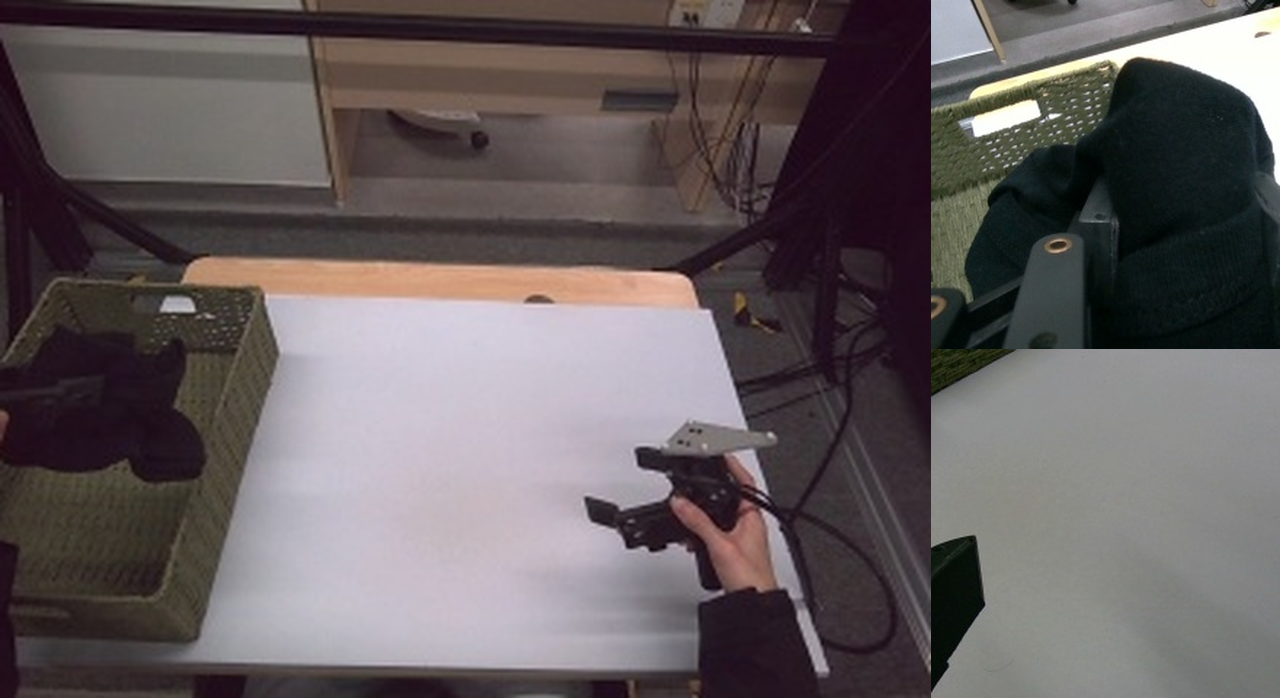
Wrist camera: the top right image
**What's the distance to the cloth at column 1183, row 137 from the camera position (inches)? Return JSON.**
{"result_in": 3.4}

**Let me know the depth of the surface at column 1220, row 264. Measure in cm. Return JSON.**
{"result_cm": 7.4}

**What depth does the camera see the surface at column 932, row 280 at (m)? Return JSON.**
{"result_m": 0.346}

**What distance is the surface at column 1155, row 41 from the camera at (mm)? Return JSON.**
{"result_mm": 584}

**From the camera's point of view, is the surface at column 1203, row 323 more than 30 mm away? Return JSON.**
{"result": true}

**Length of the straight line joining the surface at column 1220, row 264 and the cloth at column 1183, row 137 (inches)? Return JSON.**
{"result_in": 1.4}

